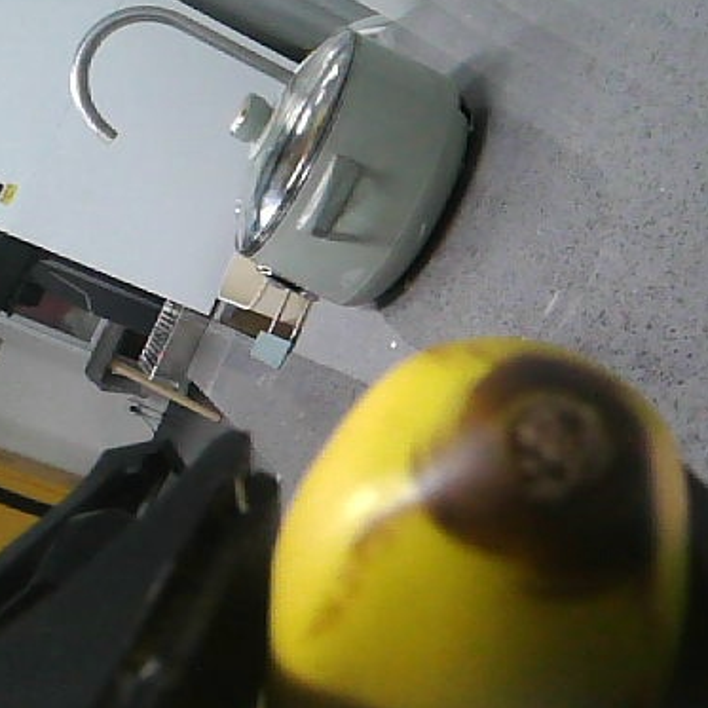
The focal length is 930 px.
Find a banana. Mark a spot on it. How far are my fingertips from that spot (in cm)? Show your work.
Where the fingertips would meet: pixel (433, 494), depth: about 11.7 cm
Banana: pixel (481, 555), depth: about 7.0 cm
Ahead = object depth - fingertip depth = 7.0 - 11.7 = -4.7 cm
Right of the fingertips: about 0.2 cm
Down from the fingertips: about -0.8 cm
Total distance = sqrt(ahead^2 + right^2 + down^2) = sqrt((-4.7)^2 + 0.2^2 + (-0.8)^2) = 4.8 cm
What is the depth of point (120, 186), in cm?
172.0
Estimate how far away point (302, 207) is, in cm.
79.1
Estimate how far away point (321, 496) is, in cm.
7.9
